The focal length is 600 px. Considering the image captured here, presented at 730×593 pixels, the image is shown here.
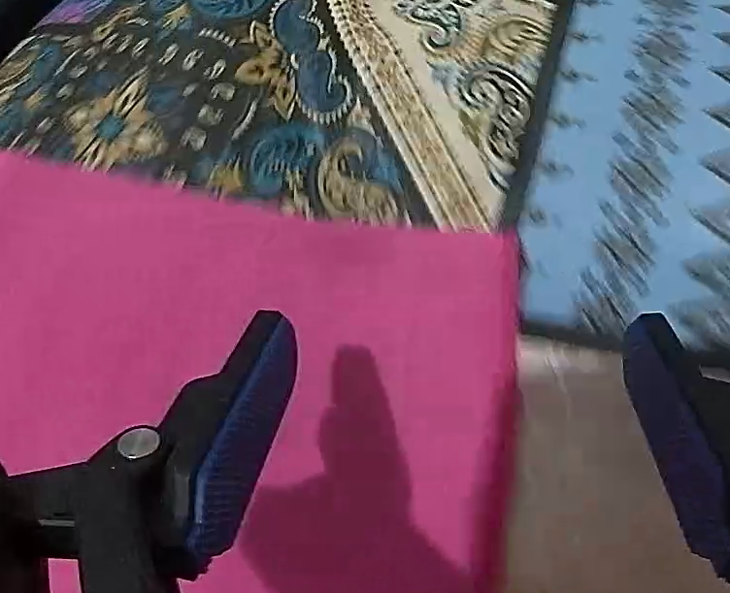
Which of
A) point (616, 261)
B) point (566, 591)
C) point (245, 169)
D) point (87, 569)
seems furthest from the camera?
point (245, 169)

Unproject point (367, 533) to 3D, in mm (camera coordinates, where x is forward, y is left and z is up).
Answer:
(130, 1, -55)

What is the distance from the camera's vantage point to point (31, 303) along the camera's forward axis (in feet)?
0.481

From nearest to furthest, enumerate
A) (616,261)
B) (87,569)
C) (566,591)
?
(87,569) → (566,591) → (616,261)

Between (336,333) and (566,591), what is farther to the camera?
(336,333)

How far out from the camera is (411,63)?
163 millimetres

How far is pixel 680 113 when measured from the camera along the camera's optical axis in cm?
14.0

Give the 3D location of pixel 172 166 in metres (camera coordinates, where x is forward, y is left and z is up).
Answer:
(0.161, 0.055, 0.034)

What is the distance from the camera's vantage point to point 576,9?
0.159 meters

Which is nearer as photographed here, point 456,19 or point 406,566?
point 406,566

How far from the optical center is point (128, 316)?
0.147 m

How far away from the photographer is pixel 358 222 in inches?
6.49

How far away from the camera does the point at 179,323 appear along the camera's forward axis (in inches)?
5.82

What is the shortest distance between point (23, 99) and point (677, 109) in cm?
21.1

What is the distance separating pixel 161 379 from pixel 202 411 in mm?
57

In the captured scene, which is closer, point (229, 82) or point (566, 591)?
point (566, 591)

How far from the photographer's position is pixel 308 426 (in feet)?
0.462

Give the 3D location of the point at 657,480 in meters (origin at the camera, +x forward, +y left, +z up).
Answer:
(0.118, -0.062, -0.044)

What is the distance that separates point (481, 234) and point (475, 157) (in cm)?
2.2

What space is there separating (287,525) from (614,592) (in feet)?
0.243

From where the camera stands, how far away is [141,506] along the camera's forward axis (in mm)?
75

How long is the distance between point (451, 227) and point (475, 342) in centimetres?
3.5

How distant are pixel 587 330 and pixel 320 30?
117 millimetres
